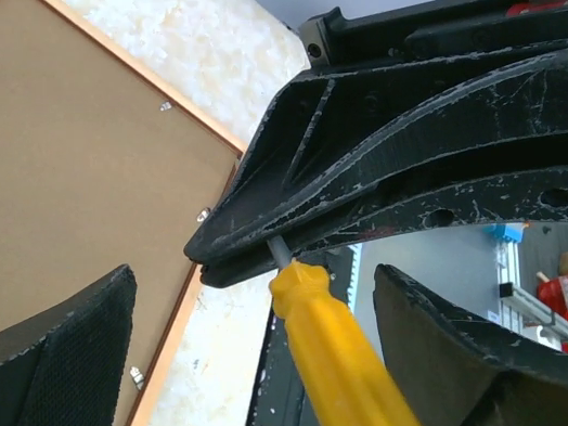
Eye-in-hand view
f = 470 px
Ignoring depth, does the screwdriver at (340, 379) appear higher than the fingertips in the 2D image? no
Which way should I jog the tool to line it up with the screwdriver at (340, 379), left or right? right
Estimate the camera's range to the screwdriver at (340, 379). about 9.6 cm
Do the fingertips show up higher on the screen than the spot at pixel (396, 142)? no
